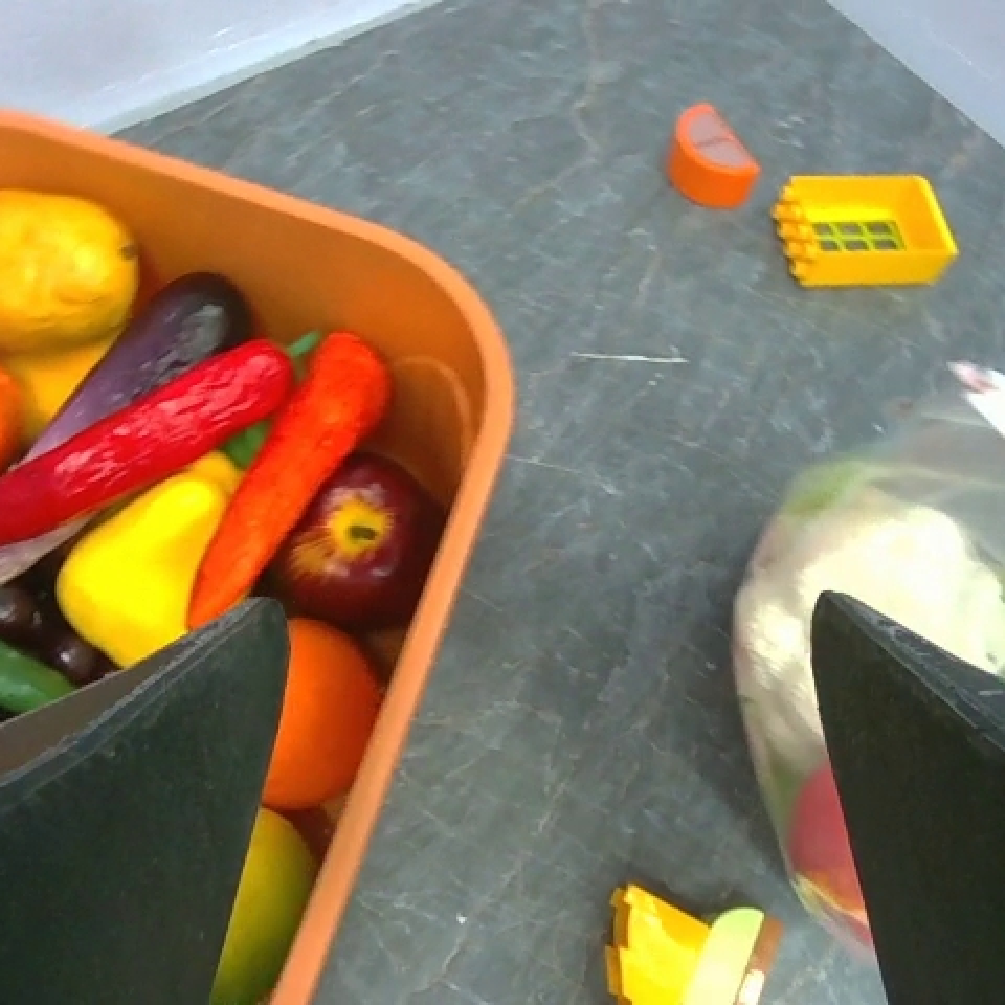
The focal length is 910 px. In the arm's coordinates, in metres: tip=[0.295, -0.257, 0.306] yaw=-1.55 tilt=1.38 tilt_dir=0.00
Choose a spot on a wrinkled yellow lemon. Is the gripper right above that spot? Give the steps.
Wrinkled yellow lemon: pixel (24, 256)
Going straight down, the gripper lands at: (470, 853)
Offset right in the picture ≈ -0.177 m
Offset up in the picture ≈ 0.182 m
Picture right, in the arm's axes = (cos(yaw), sin(yaw)) = (cos(-1.55), sin(-1.55)) = (0.021, -1.000)
Picture up, in the arm's axes = (-sin(yaw), cos(yaw)) = (1.000, 0.021)
Move = offset right × picture right + offset up × picture up = -0.177 × (0.021, -1.000) + 0.182 × (1.000, 0.021) = (0.178, 0.181) m
New position = tip + move = (0.295, -0.257) + (0.178, 0.181) = (0.473, -0.076) m
Distance to move = √(0.178² + 0.181²) = 0.254 m
Lined up (within 0.02 m)? 0.254 ≥ 0.02, so no
